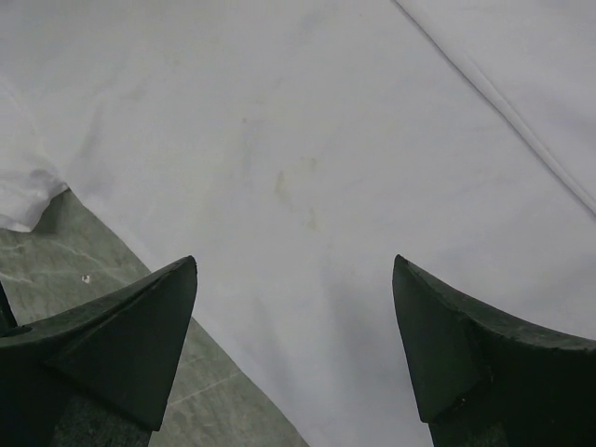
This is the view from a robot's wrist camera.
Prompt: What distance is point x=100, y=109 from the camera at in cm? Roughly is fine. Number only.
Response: 28

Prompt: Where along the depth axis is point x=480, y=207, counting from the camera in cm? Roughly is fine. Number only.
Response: 24

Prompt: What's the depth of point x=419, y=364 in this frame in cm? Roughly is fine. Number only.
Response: 11

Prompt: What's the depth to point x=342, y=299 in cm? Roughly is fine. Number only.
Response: 25

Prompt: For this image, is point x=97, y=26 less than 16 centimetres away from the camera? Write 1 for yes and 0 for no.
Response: 0

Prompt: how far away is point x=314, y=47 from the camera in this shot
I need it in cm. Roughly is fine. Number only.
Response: 25

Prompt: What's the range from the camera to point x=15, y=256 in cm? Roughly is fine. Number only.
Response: 29

